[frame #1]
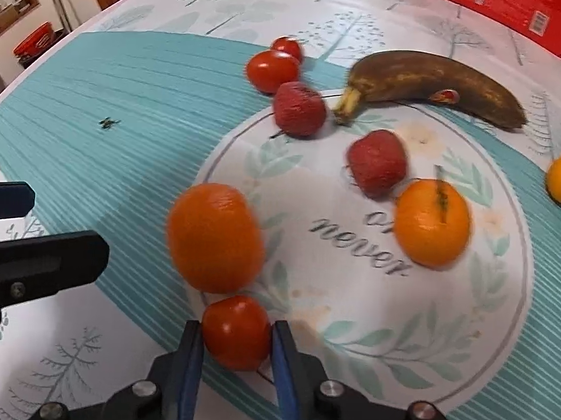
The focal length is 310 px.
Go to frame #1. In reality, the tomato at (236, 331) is 25 mm wide.
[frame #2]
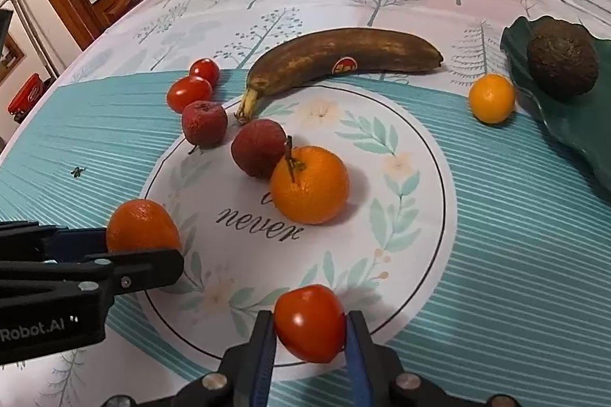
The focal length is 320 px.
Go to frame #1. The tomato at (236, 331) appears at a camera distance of 107 mm.
